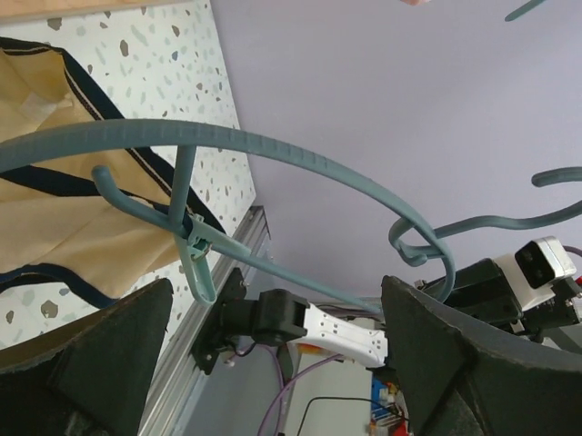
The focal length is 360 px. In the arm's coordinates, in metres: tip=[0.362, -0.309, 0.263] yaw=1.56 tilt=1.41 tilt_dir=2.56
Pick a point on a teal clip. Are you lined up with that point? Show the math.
Teal clip: at (196, 263)
Going straight down, the gripper lands at: (96, 277)
Gap right in the picture ≈ 0.014 m
Gap up in the picture ≈ 0.007 m
Picture right, in the arm's axes = (cos(yaw), sin(yaw)) = (cos(1.56), sin(1.56)) = (0.011, 1.000)
Picture up, in the arm's axes = (-sin(yaw), cos(yaw)) = (-1.000, 0.011)
Move = gap right × picture right + gap up × picture up = 0.014 × (0.011, 1.000) + 0.007 × (-1.000, 0.011) = (-0.007, 0.014) m
Goal = tip + move = (0.362, -0.309) + (-0.007, 0.014) = (0.355, -0.295) m
Length of the move = √((-0.007)² + 0.014²) = 0.016 m
Lined up (within 0.02 m)? 0.016 < 0.02, so yes
